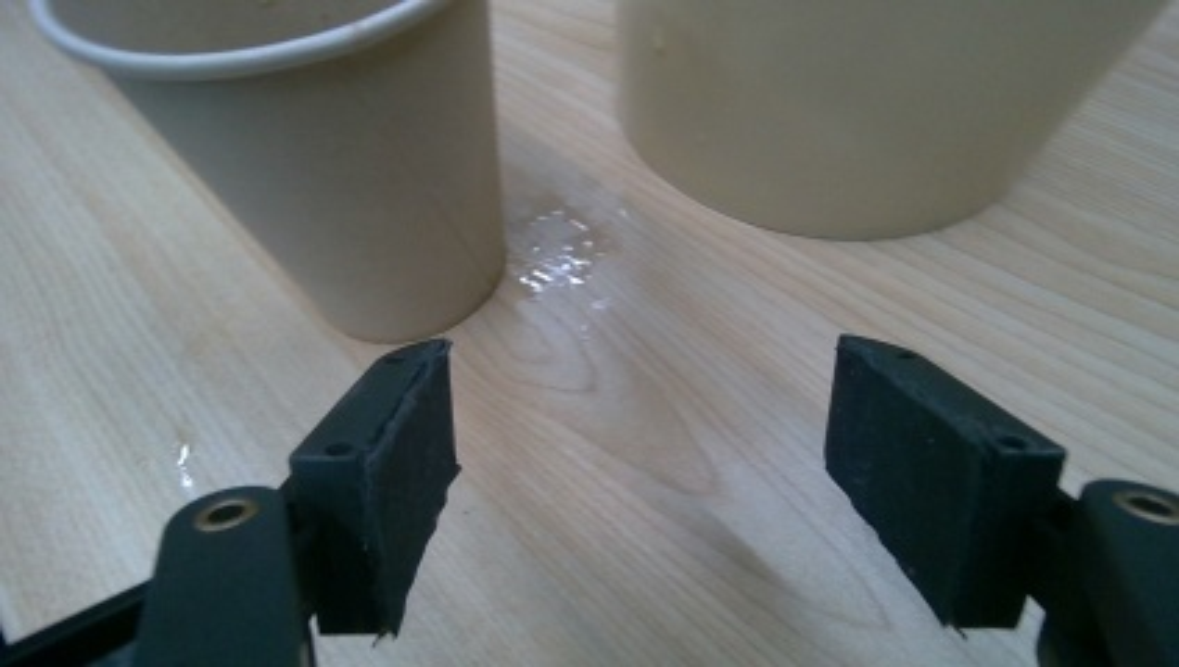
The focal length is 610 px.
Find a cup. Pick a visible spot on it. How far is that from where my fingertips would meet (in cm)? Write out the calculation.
Where the fingertips would meet: at (636, 368), depth ≈ 11.2 cm
Cup: at (846, 118), depth ≈ 13.8 cm
Forward = object depth − fingertip depth = 13.8 − 11.2 = 2.6 cm
Right of the fingertips ≈ 5.0 cm
Down from the fingertips ≈ -5.6 cm
Straight-line distance = √(forward² + right² + down²) = √(2.6² + 5.0² + (-5.6)²) = 7.9 cm
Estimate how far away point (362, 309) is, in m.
0.143
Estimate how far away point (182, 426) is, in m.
0.143
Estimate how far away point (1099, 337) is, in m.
0.148
